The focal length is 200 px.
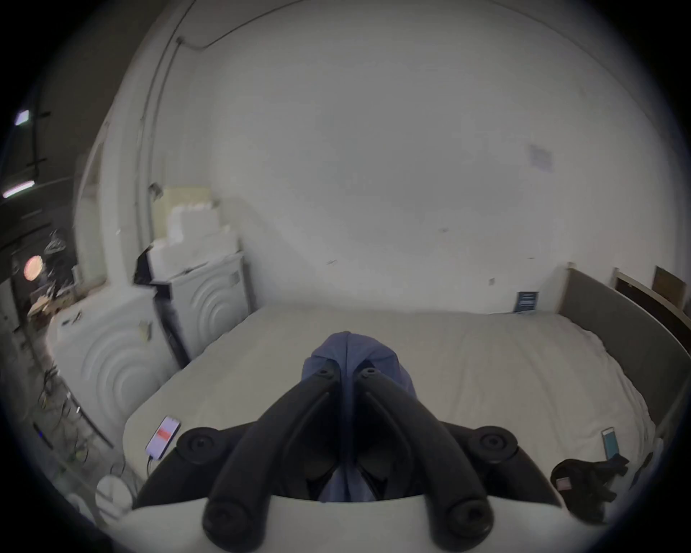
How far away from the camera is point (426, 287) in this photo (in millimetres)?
1128

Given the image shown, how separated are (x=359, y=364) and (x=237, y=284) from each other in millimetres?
1309

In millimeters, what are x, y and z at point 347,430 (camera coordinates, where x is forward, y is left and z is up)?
(86, -1, -78)

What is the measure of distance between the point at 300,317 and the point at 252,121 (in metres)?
1.37

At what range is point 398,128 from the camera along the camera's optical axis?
90.6cm

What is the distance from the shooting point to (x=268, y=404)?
545 millimetres

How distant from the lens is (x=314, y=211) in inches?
45.71

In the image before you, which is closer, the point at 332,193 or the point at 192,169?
the point at 332,193

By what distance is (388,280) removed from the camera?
1171 mm

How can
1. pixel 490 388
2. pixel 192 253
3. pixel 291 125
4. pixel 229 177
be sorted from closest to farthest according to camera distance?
pixel 490 388, pixel 192 253, pixel 291 125, pixel 229 177

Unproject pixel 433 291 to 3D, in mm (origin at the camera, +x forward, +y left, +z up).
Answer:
(1124, -515, -82)

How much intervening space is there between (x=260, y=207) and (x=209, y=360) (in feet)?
3.20

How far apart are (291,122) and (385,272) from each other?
3.657ft

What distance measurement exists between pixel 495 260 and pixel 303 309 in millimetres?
1178

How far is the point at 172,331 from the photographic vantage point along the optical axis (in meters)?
0.77

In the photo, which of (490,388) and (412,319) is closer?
(490,388)

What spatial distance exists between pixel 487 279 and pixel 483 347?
475mm

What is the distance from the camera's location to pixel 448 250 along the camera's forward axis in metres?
1.04

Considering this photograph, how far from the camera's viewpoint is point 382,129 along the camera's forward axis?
36.52 inches

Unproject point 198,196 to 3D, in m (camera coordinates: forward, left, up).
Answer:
(1.025, 0.944, 0.519)

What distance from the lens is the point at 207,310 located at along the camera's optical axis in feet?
3.11

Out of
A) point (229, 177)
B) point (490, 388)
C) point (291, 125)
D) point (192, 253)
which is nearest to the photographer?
point (490, 388)

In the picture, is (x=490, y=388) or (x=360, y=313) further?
(x=360, y=313)
